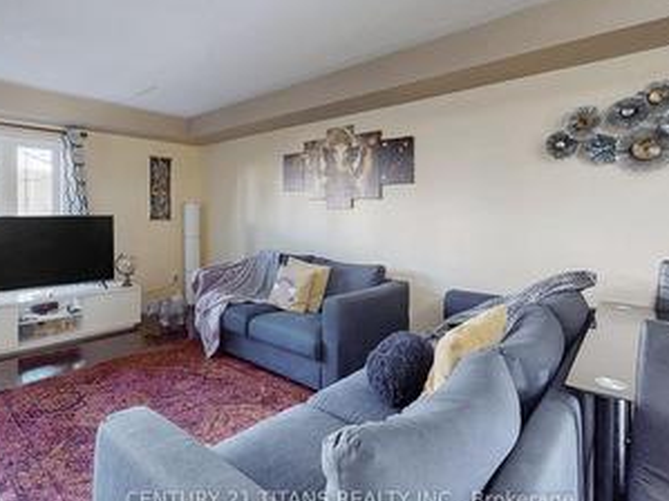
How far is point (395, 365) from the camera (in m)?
1.67
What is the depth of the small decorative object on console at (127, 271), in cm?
442.8
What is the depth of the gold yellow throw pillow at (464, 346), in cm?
145.5
